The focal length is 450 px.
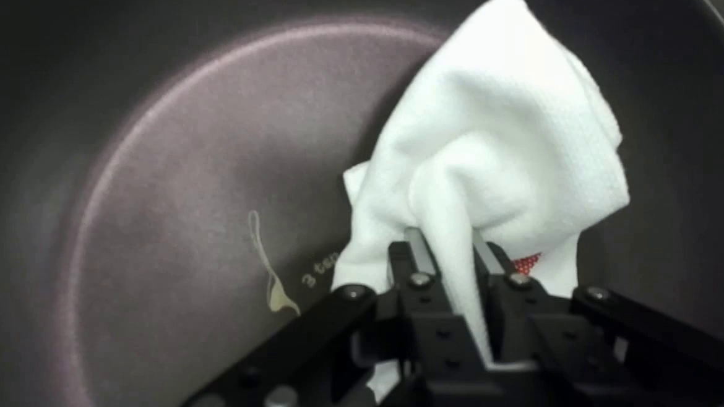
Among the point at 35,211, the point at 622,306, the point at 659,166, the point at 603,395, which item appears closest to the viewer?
the point at 603,395

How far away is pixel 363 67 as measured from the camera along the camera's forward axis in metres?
0.19

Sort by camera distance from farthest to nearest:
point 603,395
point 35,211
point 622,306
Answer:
point 35,211, point 622,306, point 603,395

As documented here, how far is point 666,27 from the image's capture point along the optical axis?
0.551 feet

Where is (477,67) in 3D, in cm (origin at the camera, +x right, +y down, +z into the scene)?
(3.6, -4.3, 14.4)

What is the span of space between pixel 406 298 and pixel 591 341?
0.04m

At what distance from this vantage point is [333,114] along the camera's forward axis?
7.35 inches

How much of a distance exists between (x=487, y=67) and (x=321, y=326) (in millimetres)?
94

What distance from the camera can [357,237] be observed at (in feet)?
0.56

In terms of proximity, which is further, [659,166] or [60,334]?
[659,166]

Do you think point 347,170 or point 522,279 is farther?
point 347,170

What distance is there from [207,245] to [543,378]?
0.435ft

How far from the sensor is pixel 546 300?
0.12 metres

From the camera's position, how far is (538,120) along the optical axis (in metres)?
0.14

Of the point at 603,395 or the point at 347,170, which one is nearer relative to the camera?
the point at 603,395

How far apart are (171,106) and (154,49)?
21 mm

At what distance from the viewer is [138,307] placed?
177 millimetres

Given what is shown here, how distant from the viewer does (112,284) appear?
176 millimetres

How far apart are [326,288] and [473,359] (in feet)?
0.35

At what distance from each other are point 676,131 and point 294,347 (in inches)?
6.80

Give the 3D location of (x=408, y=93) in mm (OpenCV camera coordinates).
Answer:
(16, -37, 155)

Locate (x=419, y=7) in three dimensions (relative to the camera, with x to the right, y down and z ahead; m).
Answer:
(0.024, -0.081, 0.188)

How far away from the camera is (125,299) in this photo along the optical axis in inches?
6.94
